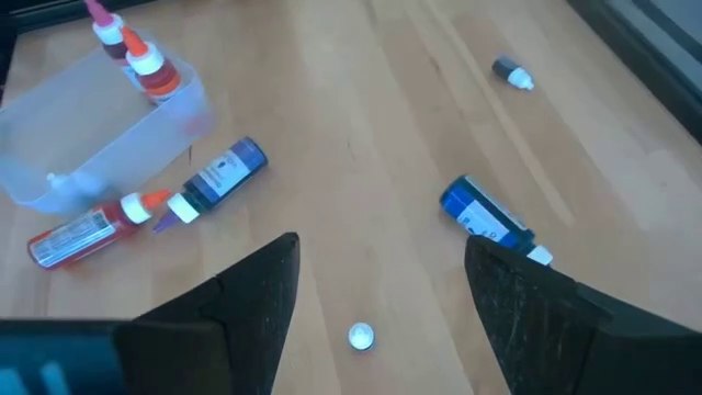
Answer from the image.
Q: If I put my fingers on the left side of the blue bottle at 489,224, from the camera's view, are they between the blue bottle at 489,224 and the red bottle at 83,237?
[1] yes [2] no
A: 1
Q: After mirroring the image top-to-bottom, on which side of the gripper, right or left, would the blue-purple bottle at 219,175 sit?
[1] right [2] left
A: 2
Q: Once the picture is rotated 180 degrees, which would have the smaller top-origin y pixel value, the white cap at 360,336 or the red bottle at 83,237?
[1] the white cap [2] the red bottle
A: 1
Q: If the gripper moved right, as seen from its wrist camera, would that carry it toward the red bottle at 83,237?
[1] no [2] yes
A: 1
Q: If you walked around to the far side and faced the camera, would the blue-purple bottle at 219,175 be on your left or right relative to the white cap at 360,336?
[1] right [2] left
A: 1
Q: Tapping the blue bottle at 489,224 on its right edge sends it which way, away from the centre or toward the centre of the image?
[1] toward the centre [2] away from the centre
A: 1
